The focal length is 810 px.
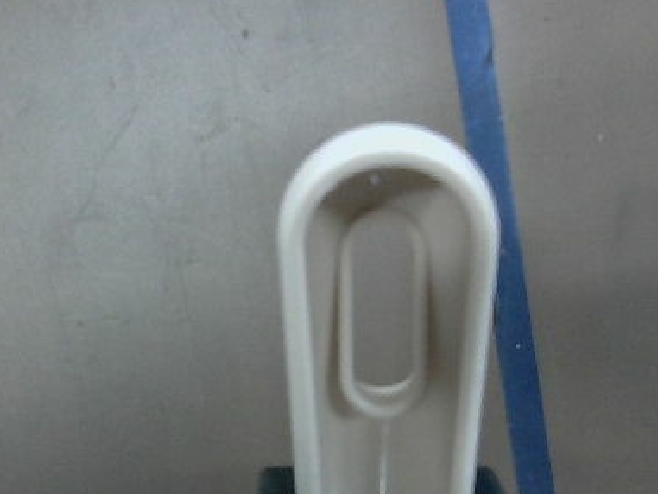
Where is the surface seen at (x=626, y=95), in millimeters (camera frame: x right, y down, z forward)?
(74, -38, 206)

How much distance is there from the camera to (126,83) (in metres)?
0.227

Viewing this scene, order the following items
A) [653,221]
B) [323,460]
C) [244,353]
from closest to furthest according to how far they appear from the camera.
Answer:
[323,460] < [653,221] < [244,353]

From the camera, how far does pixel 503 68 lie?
210 millimetres

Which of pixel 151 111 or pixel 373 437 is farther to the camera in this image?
pixel 151 111

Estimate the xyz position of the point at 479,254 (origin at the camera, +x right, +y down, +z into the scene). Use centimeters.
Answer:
(2.4, 0.1, 13.2)

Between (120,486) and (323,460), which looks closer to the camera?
(323,460)

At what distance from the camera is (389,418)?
14.6cm

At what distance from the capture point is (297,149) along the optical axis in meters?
0.221

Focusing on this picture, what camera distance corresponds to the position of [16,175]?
23.5 centimetres

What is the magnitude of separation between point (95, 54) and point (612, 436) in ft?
0.575

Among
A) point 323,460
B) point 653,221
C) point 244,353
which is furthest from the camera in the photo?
point 244,353

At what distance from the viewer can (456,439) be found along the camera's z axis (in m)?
0.137

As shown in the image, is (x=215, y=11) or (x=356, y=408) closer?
(x=356, y=408)

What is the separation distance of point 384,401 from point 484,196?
4.1 centimetres

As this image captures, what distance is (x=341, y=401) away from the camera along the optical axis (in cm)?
14.3

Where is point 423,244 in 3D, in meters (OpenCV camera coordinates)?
(0.016, 0.000, 0.140)

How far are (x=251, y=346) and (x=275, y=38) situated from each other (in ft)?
0.276

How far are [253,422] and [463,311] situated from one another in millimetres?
114

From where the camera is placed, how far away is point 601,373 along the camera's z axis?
21.3cm

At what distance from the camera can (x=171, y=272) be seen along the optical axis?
0.755 feet

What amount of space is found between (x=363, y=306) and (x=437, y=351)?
8.0 cm
